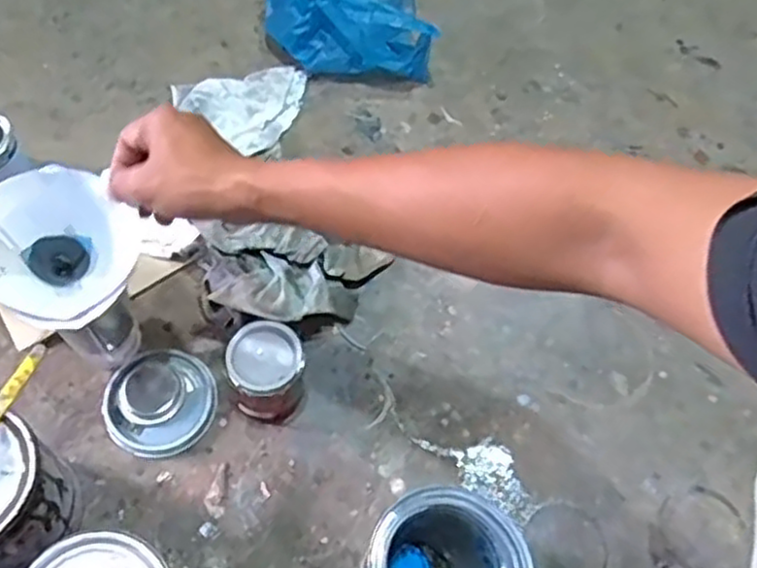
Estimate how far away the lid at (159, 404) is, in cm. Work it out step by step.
Endpoints: (101, 404), (217, 404)
Real size ≈ 10.9 cm
Size in pixels = 217 - 101 = 116 px
Focal length ≈ 720 px
Depth = focal length · real size / size in pixels = 720 · 10.9 / 116 = 67.7 cm
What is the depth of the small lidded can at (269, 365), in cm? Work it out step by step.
Endpoints: (265, 321), (265, 422)
Real size ≈ 9.2 cm
Size in pixels = 422 - 321 = 101 px
Depth = focal length · real size / size in pixels = 720 · 9.2 / 101 = 65.6 cm
